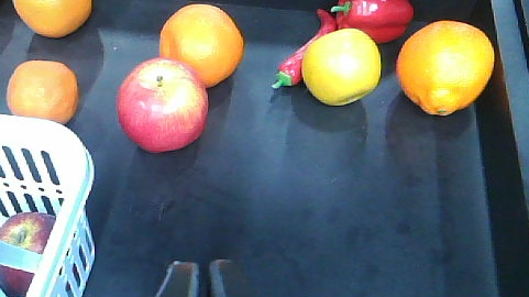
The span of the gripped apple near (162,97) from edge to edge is 0.093 m.
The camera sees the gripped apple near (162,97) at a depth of 0.539 m.
